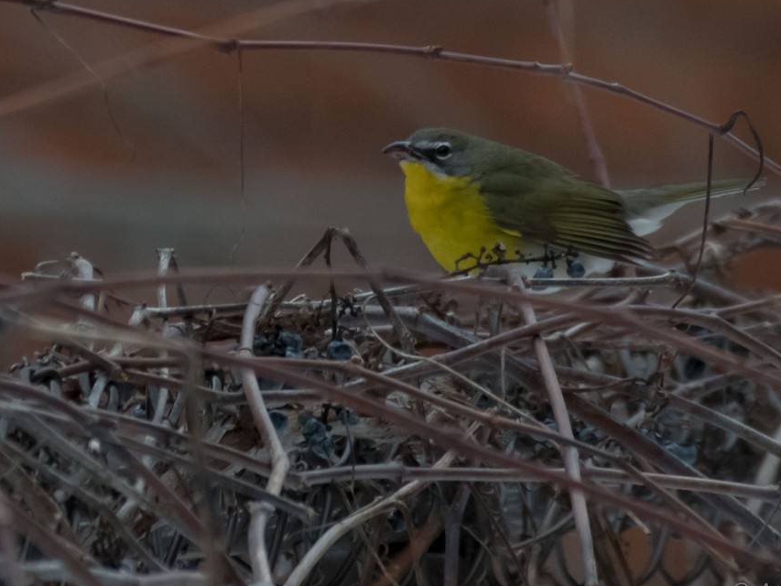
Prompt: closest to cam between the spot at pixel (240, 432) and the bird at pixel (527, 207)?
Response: the spot at pixel (240, 432)

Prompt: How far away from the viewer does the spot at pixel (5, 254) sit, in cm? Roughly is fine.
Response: 92 cm

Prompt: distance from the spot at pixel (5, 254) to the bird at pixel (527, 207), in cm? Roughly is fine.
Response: 29 cm

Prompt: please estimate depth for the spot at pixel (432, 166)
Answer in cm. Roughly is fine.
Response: 79 cm

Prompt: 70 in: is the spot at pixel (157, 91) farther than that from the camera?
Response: no

